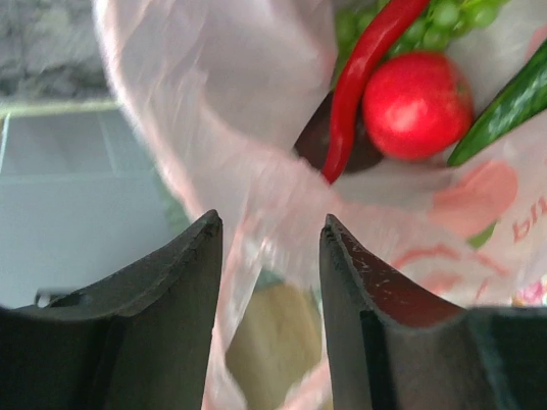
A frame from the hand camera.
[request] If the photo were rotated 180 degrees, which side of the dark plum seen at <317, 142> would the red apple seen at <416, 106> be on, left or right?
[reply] Left
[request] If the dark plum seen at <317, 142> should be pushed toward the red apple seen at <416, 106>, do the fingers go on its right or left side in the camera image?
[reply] Left
